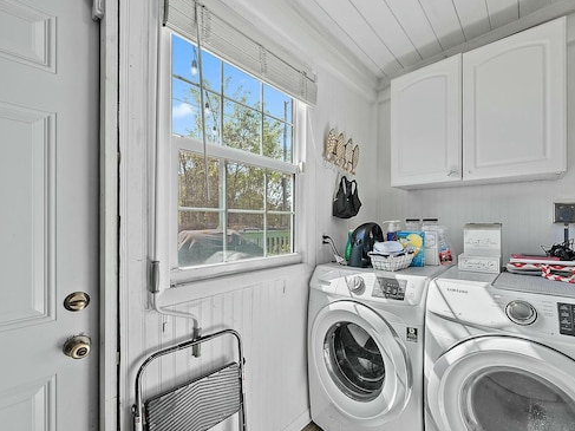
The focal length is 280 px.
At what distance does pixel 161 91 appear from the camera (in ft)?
3.84

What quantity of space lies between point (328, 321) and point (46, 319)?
1.19m

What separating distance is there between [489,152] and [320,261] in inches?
47.9

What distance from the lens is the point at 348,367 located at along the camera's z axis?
5.29ft

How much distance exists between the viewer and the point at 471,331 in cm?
106

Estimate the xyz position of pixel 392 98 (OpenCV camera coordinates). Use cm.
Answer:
(76, -82, 193)

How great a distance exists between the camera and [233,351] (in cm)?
140

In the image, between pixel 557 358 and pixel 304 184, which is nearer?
pixel 557 358

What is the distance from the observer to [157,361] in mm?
1147

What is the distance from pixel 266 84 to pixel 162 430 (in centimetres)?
165

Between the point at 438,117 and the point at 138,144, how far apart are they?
1663mm

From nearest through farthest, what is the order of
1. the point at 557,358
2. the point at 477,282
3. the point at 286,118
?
the point at 557,358
the point at 477,282
the point at 286,118

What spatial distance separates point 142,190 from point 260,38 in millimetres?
993

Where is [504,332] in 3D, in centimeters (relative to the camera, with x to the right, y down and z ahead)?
(85, 46, 99)

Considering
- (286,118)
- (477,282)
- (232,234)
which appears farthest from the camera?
(286,118)

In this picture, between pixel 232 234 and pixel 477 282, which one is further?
pixel 232 234

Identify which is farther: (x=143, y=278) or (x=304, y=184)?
(x=304, y=184)

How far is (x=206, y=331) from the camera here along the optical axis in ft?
4.21

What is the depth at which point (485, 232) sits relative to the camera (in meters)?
1.52

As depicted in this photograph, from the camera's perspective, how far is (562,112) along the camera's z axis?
4.15 feet

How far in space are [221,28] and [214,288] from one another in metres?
1.17

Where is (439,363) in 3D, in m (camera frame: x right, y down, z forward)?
(0.66, 0.64, 1.12)

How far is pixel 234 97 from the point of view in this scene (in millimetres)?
1527
